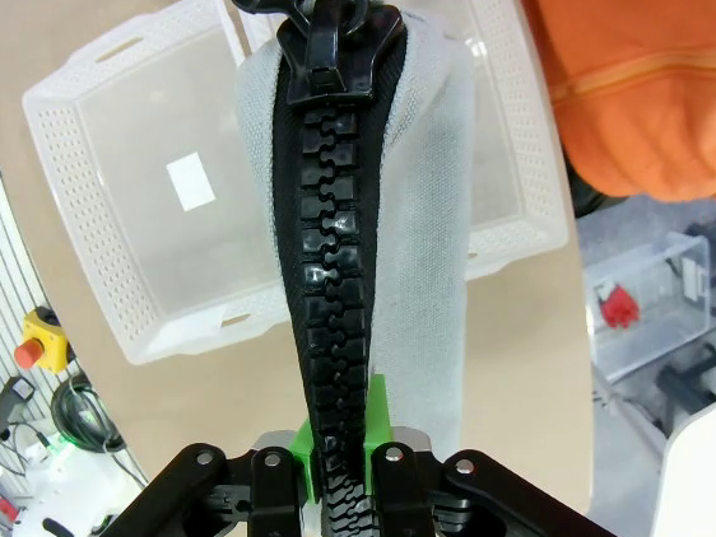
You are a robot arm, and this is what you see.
In this image, the surface at x=585, y=222 is behind the surface at x=605, y=149 by roughly 927 mm.
Weighing the surface at x=601, y=509 against the surface at x=24, y=426 for camera distance, the nearer is the surface at x=24, y=426.
The surface at x=179, y=387 is more remote from the camera than the surface at x=520, y=505 by 418 mm.
From the surface at x=601, y=509 to the surface at x=585, y=222 it is 1404 mm.
The estimated depth of the surface at x=484, y=0 from the camera is 353 mm.
Going straight from the surface at x=179, y=387 to the surface at x=605, y=149 covers 534 mm.
